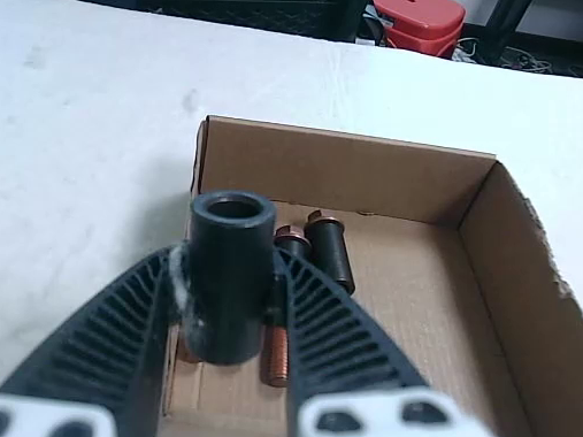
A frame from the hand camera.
real length of the empty sleeve?
[a] 3 cm
[b] 4 cm
Answer: [b] 4 cm
Does the width of the empty sleeve exceed 0.8 cm?
[a] Yes
[b] No
Answer: [a] Yes
